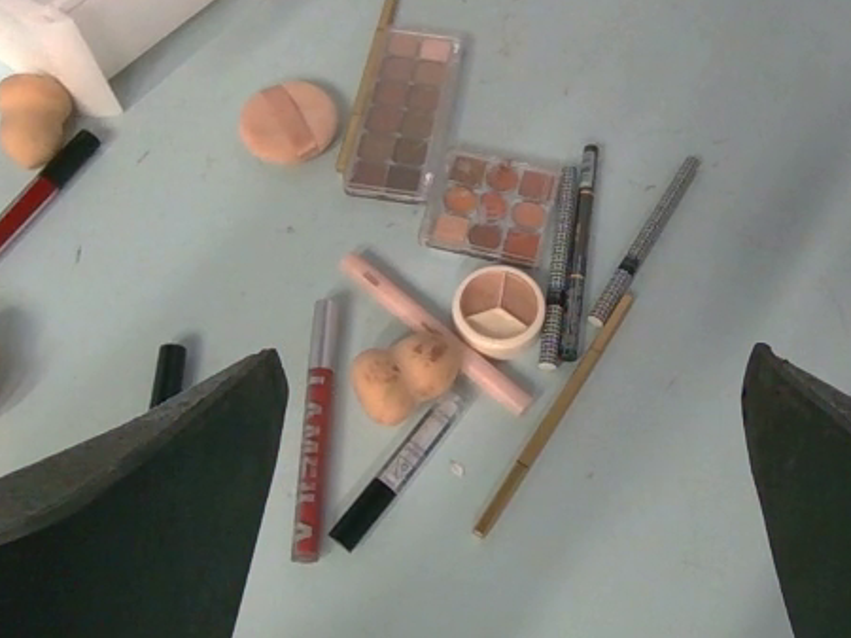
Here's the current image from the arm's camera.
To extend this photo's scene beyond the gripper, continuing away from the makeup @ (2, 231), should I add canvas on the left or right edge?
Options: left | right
right

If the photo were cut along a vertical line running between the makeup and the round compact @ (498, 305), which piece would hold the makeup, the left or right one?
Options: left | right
left

